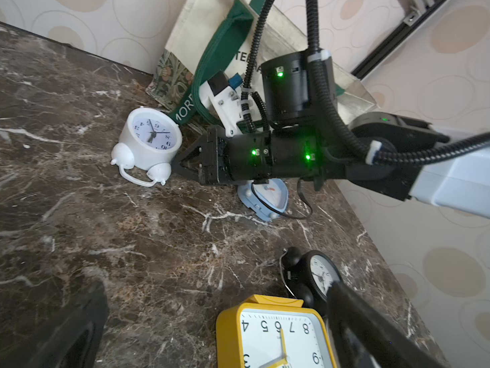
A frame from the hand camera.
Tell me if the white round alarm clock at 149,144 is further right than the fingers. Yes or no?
No.

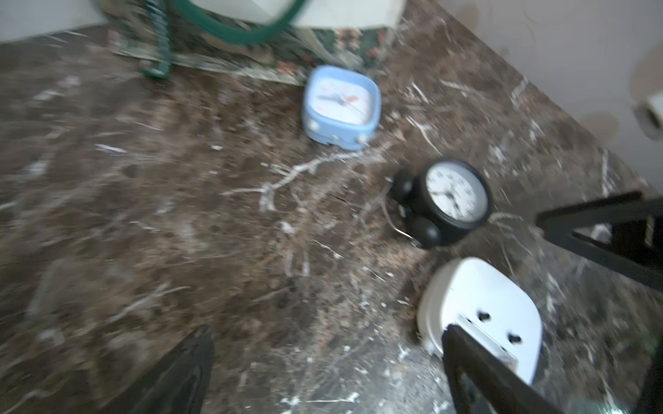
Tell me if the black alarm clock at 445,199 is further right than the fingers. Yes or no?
Yes.

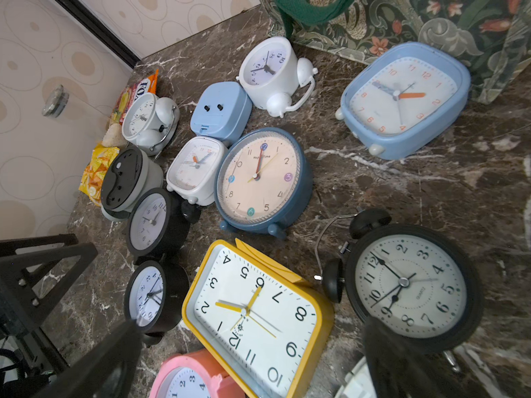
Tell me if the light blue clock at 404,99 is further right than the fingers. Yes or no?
Yes.

